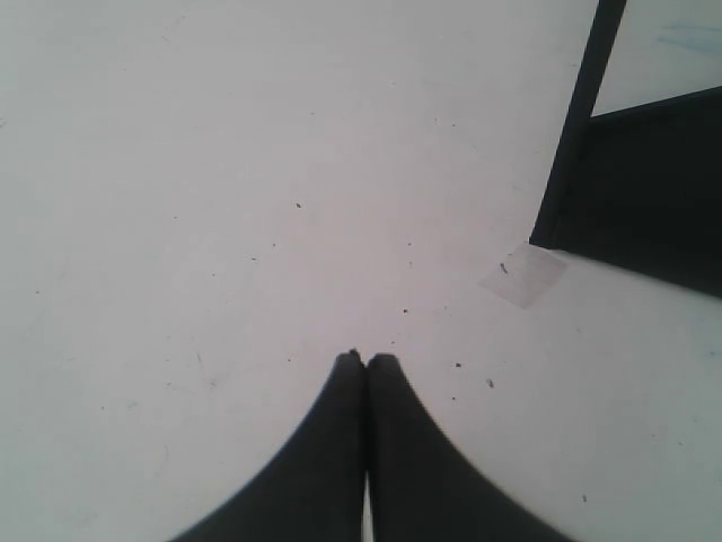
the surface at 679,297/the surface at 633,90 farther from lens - The surface at 633,90.
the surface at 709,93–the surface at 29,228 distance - 497 mm.
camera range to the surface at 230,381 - 276 mm.
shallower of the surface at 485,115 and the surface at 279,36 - The surface at 485,115.
